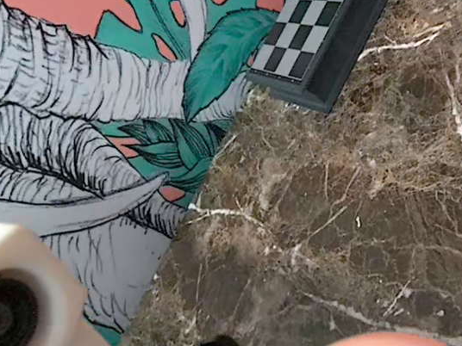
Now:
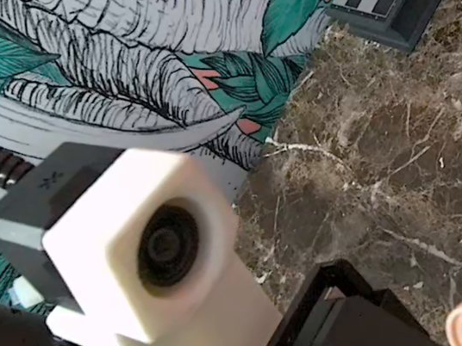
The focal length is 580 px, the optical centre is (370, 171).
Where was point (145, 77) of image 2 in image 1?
[58, 148]
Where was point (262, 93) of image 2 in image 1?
[185, 159]
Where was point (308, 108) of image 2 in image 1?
[230, 172]
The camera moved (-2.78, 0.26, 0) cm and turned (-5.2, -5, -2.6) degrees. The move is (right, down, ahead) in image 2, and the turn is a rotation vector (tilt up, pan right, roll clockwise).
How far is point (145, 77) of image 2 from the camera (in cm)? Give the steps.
Same point in image 1: (58, 148)
Lens distortion: small, but non-square pixels can throw off triangulation
Depth ≈ 65.1 cm
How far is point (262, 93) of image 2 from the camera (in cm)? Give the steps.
Same point in image 1: (185, 159)
Lens distortion: small
Without the rotation = (185, 159) rotated by (5.2, 5, 2.6) degrees = (240, 100)
Shift in x = 240 - 262 = -22 px
Pixels from centre = 240 - 370 = -130 px
Depth = (focal length × move right - pixels from centre × move ahead) / shift = (580 × (-2.78) - (-130) × 0) / (-22) = (-1612.4 - 0) / (-22) = -1612.4 / (-22) = 73.3 cm
